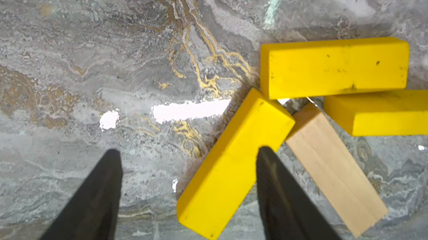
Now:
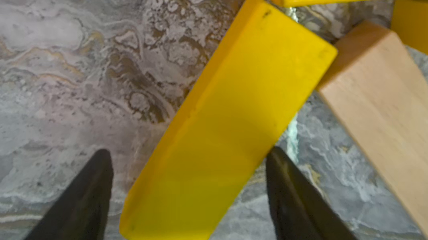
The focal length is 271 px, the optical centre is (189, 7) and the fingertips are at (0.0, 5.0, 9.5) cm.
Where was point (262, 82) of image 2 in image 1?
[258, 137]
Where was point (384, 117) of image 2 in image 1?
[319, 155]
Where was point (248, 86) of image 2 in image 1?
[251, 139]
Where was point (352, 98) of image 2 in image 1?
[302, 145]
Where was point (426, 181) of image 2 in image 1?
[342, 191]
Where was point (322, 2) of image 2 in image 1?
[287, 98]
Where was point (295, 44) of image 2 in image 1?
[274, 118]
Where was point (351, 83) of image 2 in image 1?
[301, 138]
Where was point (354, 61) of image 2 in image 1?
[303, 126]
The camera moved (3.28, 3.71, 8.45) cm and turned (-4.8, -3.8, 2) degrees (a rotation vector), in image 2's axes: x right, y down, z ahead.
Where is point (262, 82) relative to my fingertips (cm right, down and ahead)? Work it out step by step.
Match in image 1: (258, 137)
Lens distortion: small, but non-square pixels can throw off triangulation
Depth ≈ 8.3 cm
Right of the camera = (x − centre x) × depth / focal length = (262 − 189) × 8.3 / 271 = 2.2 cm
Down from the camera = (y − centre y) × depth / focal length = (82 − 7) × 8.3 / 271 = 2.3 cm
Offset = (right, down, depth) − fingertips = (2.2, 2.3, 8.3) − (0.0, 5.0, 9.5) = (2.2, -2.7, -1.2) cm
Between the fingers? no
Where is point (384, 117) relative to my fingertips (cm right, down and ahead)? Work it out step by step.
Match in image 1: (319, 155)
Lens distortion: small
Corrected for the turn = (319, 155) rotated by (4.8, 3.8, -2) degrees = (341, 126)
Disparity in x = 341 − 384 = -43 px
Pixels from centre = 341 − 189 = 152 px
Depth = (focal length × move right − pixels from centre × move ahead) / disparity = (271 × 3.28 − 152 × 8.45) / (-43) = (888.88 − 1284.4) / (-43) = -395.52 / (-43) = 9.2 cm
Right of the camera ≈ 6.7 cm
Down from the camera ≈ 3.5 cm
Offset = (right, down, depth) − fingertips = (6.7, 3.5, 9.2) − (0.0, 5.0, 9.5) = (6.7, -1.5, -0.3) cm
Between the fingers? no
